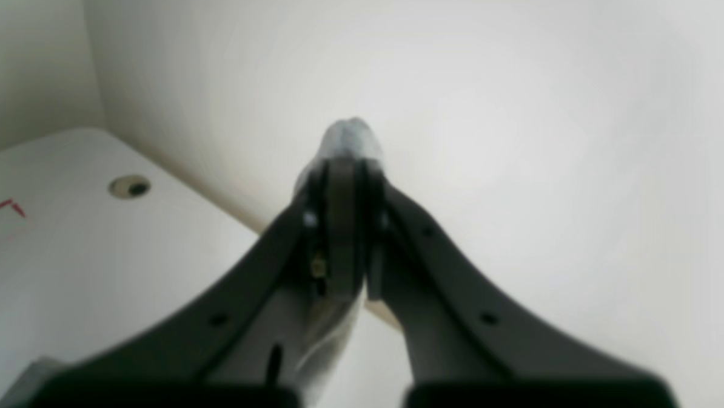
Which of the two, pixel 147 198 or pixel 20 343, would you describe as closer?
pixel 20 343

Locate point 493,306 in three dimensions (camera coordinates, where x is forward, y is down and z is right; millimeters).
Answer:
(62, 19, 24)

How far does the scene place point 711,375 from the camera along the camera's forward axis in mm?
434

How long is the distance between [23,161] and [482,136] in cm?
78.0

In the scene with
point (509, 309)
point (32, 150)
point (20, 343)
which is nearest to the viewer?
point (509, 309)

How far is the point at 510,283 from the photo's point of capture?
1.667 ft

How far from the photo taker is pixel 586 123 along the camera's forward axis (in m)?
0.393

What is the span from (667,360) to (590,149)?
1.033 ft

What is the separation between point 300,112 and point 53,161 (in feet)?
1.555

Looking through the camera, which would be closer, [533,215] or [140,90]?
[533,215]

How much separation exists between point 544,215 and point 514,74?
0.189 m

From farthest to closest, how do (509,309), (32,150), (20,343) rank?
(32,150)
(20,343)
(509,309)

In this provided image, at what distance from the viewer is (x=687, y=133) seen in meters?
0.358

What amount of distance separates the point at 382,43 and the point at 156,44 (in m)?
0.471

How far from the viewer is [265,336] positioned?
0.066 metres

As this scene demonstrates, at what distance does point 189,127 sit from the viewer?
0.683m

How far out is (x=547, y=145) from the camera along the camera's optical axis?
41.9 cm

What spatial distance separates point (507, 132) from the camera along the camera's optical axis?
43.2 cm

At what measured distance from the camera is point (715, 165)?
35.8 centimetres

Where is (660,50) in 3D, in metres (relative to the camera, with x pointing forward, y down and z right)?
(0.342, -0.158, 0.306)

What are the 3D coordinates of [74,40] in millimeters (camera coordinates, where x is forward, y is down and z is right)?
(665, -340, -596)

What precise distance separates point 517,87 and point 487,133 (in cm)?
6.5
